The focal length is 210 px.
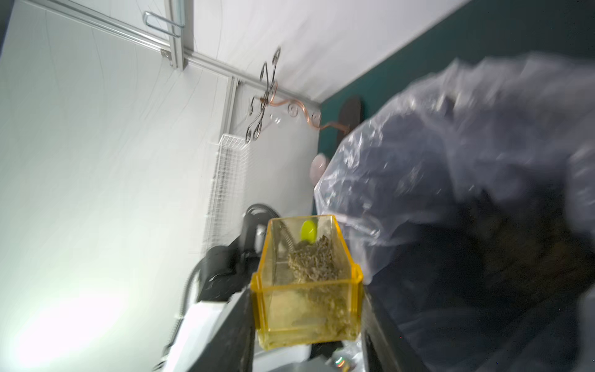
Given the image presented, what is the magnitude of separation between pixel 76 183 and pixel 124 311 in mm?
361

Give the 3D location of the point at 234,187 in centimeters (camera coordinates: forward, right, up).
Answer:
(76.1, -25.8, -2.0)

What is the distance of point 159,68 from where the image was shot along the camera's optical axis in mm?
657

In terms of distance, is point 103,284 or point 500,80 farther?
point 103,284

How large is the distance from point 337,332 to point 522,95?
0.176 m

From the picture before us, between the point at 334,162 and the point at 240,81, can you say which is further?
the point at 240,81

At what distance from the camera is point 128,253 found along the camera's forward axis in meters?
0.612

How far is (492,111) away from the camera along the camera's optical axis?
5.97 inches

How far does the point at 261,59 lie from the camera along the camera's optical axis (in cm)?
67.5

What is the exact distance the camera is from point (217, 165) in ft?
2.387

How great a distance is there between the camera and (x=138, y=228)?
62.2 cm

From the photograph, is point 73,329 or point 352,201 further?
point 73,329

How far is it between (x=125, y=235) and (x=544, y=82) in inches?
33.52

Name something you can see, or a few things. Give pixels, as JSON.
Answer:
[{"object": "shavings", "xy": [313, 263]}]

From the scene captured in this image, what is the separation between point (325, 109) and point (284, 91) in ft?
0.635

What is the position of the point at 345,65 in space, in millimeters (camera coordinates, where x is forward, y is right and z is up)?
(669, 128, 345)

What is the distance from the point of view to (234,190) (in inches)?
29.92

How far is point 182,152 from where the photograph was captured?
26.82 inches
